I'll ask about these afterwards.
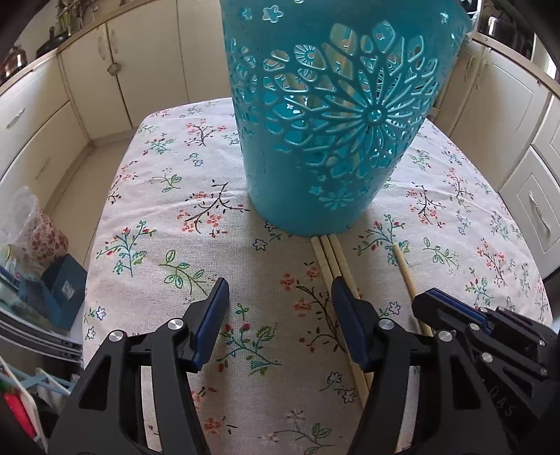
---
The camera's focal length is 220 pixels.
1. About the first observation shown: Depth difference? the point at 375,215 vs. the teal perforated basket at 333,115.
approximately 96 millimetres
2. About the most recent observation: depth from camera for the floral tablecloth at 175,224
approximately 152 millimetres
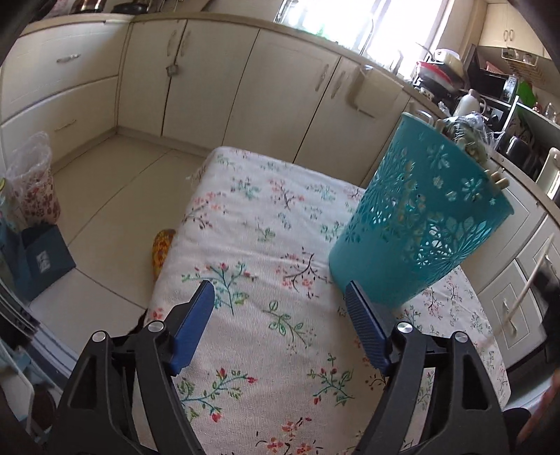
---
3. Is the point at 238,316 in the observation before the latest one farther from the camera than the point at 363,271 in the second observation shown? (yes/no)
no
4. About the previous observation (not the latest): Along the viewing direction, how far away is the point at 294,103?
approximately 71 millimetres
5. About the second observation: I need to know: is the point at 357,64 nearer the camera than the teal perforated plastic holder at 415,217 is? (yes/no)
no
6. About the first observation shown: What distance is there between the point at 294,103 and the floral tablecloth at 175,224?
approximately 125 millimetres
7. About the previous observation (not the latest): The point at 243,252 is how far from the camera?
approximately 142 millimetres
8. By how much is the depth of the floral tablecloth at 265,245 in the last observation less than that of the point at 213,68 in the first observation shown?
521 millimetres
